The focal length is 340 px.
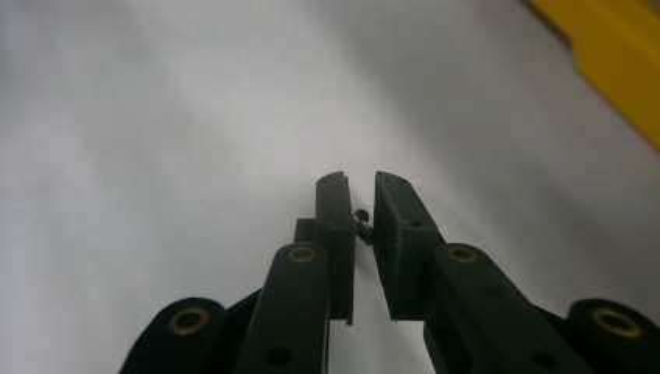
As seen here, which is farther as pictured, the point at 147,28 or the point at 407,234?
the point at 147,28

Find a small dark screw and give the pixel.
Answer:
(361, 225)

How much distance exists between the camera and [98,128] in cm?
13.7

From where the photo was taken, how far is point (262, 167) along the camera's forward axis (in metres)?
0.129

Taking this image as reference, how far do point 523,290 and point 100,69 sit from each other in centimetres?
18.9

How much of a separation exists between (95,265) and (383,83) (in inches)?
5.04

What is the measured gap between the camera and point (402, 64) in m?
0.143

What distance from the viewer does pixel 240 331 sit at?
2.52 inches

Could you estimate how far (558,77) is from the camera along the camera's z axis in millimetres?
139

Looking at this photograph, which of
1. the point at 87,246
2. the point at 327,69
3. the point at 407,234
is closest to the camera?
the point at 407,234

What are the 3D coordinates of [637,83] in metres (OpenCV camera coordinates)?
(0.109, -0.037, 0.119)

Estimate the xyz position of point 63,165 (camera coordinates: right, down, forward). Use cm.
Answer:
(-10.4, -0.8, 13.1)

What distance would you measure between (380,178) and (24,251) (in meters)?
0.128

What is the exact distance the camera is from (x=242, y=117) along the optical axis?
0.448 ft

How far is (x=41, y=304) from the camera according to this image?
0.113 m

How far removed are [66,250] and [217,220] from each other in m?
0.054

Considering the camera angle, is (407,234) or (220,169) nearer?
(407,234)

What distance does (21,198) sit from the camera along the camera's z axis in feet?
0.417
